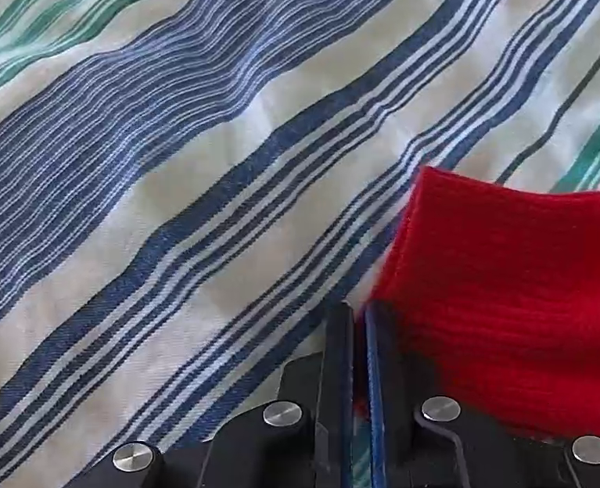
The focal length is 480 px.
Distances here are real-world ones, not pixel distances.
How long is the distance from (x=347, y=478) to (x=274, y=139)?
0.305 feet

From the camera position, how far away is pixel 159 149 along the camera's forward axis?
5.23 inches

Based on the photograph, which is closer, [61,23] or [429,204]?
[429,204]

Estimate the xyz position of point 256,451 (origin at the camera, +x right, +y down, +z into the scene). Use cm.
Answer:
(-0.7, 3.3, 7.1)

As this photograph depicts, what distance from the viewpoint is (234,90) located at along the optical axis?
0.139 metres

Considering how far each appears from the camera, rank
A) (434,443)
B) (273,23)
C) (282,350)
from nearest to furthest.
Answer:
(434,443) < (282,350) < (273,23)

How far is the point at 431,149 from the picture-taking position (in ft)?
0.438

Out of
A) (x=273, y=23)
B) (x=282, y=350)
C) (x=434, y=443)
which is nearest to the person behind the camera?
(x=434, y=443)

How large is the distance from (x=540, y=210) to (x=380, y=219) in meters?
0.042

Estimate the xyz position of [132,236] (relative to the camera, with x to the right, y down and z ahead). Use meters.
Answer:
(-0.045, -0.001, 0.125)

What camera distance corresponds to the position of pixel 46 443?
0.106 metres

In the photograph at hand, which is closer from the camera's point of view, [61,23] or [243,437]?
[243,437]

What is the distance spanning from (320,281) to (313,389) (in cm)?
3.7

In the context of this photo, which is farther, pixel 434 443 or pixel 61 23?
pixel 61 23

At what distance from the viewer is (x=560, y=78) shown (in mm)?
133

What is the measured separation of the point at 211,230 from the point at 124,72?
6.4 centimetres

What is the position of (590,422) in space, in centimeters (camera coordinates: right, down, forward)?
(7.0, 4.6, 9.8)

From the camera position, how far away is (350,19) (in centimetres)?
14.8

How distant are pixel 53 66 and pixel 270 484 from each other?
14.7 cm

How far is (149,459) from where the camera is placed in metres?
0.070

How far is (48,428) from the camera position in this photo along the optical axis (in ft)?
0.353

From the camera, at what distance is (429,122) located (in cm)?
13.6

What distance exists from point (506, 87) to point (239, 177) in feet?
0.284
